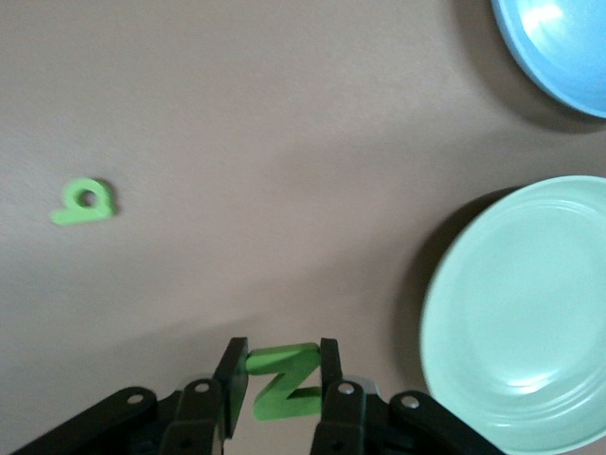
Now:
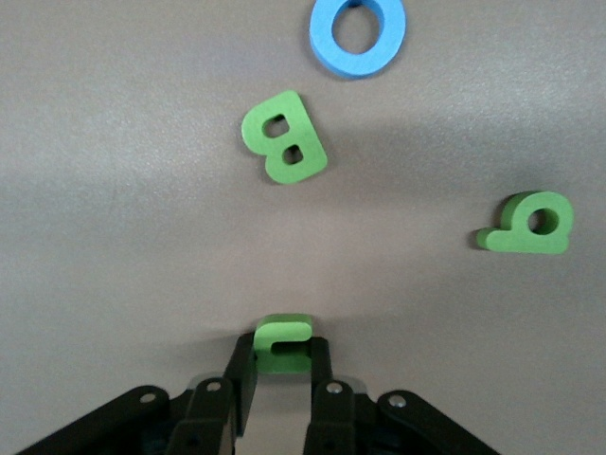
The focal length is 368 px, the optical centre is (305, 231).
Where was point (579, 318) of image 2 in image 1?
[157, 257]
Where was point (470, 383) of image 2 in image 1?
[99, 320]
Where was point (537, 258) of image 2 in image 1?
[109, 223]
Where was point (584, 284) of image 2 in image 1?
[150, 234]
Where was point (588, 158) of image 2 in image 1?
[114, 151]
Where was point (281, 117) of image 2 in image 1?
out of view
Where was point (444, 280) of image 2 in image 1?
[49, 252]
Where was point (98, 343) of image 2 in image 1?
out of view
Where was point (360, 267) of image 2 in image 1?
out of view
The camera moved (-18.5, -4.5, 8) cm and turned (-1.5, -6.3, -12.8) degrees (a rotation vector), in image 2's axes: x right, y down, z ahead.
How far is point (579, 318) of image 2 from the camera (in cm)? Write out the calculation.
In image 1: (157, 257)
Lens distortion: small
Corrected for the turn = (157, 257) rotated by (1.5, 6.3, 12.8) degrees = (201, 219)
Parallax in x = 201 - 579 = -378 px
Pixels from centre = 201 - 305 = -104 px
Depth = (focal length · move right - pixels from centre · move ahead) / parallax = (368 · (-18.5) - (-104) · 8) / (-378) = (-6808 - (-832)) / (-378) = -5976 / (-378) = 15.8 cm
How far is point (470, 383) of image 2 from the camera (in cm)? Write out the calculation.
In image 1: (99, 320)
Lens distortion: small
Corrected for the turn = (99, 320) rotated by (1.5, 6.3, 12.8) degrees = (137, 265)
Parallax in x = 137 - 470 = -333 px
Pixels from centre = 137 - 305 = -168 px
Depth = (focal length · move right - pixels from centre · move ahead) / parallax = (368 · (-18.5) - (-168) · 8) / (-333) = (-6808 - (-1344)) / (-333) = -5464 / (-333) = 16.4 cm
